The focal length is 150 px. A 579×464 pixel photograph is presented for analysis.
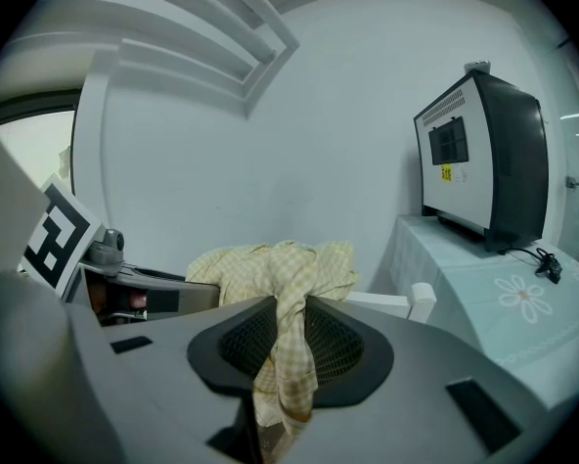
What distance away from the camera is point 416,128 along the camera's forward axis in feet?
1.445

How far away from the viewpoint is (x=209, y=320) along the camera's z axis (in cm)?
6.9

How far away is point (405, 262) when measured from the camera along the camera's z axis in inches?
20.51

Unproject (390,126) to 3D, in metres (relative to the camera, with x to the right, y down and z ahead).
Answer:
(0.531, -0.549, 0.576)

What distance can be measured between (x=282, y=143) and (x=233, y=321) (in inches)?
40.60

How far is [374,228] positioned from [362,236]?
84 mm

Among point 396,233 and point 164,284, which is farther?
point 396,233

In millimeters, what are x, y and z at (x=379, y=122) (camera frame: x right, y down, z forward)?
(481, -577, 595)

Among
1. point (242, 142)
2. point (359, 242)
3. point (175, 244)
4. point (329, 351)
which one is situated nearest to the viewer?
point (329, 351)

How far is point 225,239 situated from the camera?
84.5 cm

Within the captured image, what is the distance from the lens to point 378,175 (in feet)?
2.270

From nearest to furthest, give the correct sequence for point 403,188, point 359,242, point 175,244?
1. point 175,244
2. point 403,188
3. point 359,242

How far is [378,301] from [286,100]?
3.749ft

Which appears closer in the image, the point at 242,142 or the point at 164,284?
the point at 164,284

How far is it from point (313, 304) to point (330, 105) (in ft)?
3.282

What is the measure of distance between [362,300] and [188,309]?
18.7 centimetres

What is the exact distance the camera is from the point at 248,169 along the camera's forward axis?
0.999 meters

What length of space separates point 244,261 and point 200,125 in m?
0.942

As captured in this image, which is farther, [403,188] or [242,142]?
[242,142]

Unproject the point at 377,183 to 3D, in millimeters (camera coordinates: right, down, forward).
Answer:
(478, -261, 709)

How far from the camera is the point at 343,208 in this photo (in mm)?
839

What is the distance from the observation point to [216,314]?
7.5 centimetres

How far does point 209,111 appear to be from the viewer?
68.7cm
